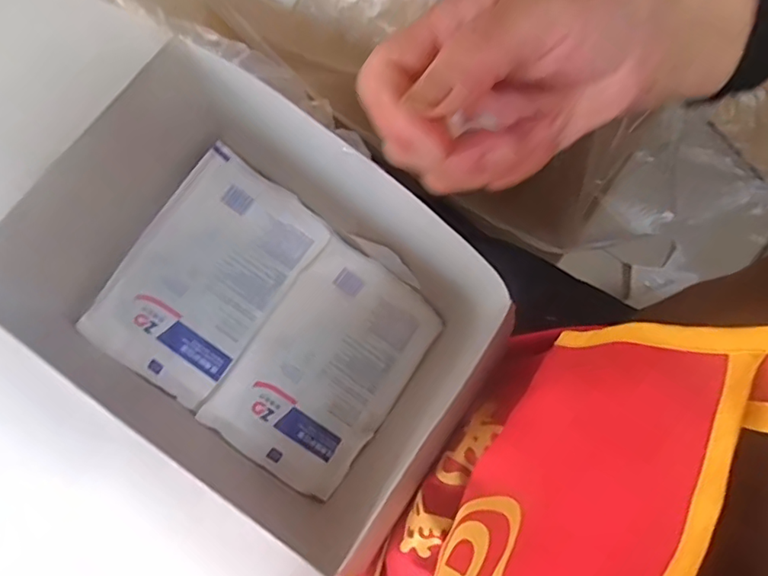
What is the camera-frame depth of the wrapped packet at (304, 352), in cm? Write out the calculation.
Opposite edges: (394, 276), (257, 464)
True size across the line of sight ~ 19.8 cm
Size in pixels = sqrt((394 - 257)**2 + (464 - 276)**2) = 233 px
Focal length ~ 560 px
Distance = focal length * true size / size in pixels = 560 * 19.8 / 233 = 47.6 cm
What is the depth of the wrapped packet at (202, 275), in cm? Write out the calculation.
Opposite edges: (278, 185), (135, 372)
True size across the line of sight ~ 19.7 cm
Size in pixels = sqrt((278 - 135)**2 + (372 - 185)**2) = 235 px
Distance = focal length * true size / size in pixels = 560 * 19.7 / 235 = 46.9 cm
